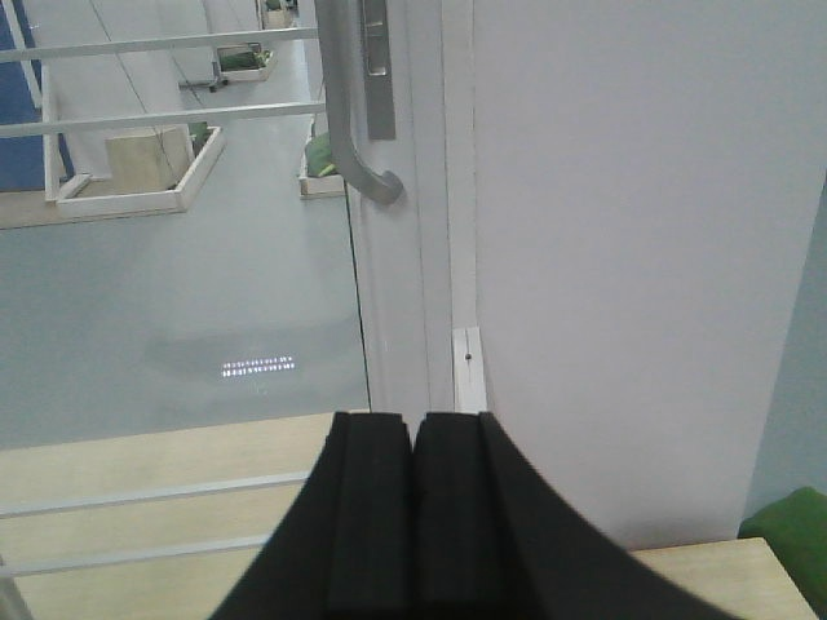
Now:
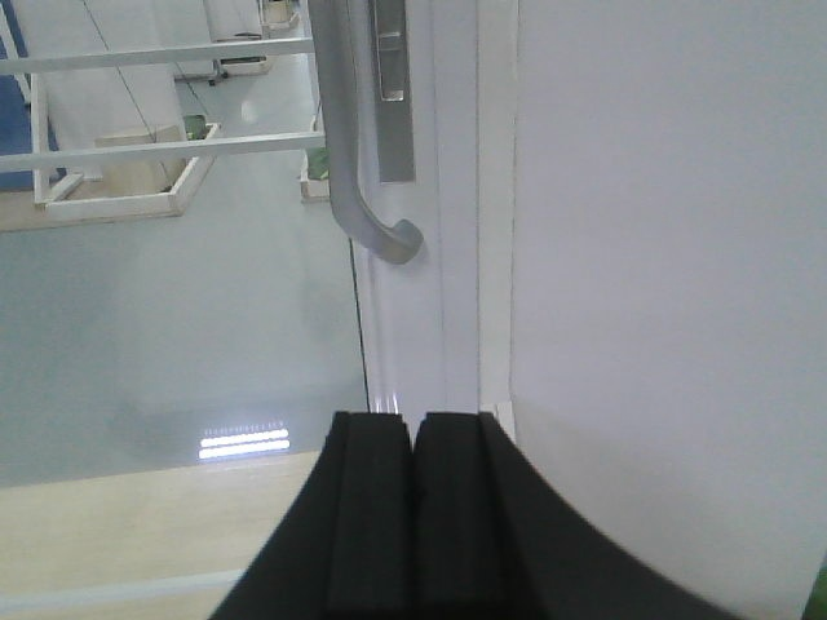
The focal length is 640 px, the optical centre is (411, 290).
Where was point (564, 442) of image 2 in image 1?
[524, 365]
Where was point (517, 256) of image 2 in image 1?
[480, 204]
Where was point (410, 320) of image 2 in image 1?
[394, 257]
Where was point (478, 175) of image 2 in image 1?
[447, 135]
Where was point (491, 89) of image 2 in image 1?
[455, 66]
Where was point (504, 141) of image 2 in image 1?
[467, 108]
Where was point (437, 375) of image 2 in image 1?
[417, 304]
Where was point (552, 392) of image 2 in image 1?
[513, 320]
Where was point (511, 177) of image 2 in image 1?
[473, 138]
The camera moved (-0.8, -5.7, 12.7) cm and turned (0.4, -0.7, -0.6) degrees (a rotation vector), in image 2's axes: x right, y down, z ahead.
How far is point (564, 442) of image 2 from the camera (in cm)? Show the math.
Match in image 1: (524, 365)
Lens distortion: small
Corrected for the turn = (524, 365) rotated by (-0.4, 0.7, 0.6) degrees = (531, 371)
Shift in y = 371 - 442 = -71 px
Pixels from centre = 371 - 290 = 81 px
Depth = (focal length * move down - pixels from centre * move ahead) / shift = (640 * (-5.7) - 81 * 12.7) / (-71) = (-3648 - 1028.7) / (-71) = -4676.7 / (-71) = 65.9 cm
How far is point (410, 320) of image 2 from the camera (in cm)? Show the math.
Match in image 1: (394, 257)
Lens distortion: small
Corrected for the turn = (394, 257) rotated by (-0.4, 0.7, 0.6) degrees = (402, 261)
Shift in y = 261 - 320 = -59 px
Pixels from centre = 261 - 290 = -29 px
Depth = (focal length * move down - pixels from centre * move ahead) / shift = (640 * (-5.7) - (-29) * 12.7) / (-59) = (-3648 - (-368.3)) / (-59) = -3279.7 / (-59) = 55.6 cm
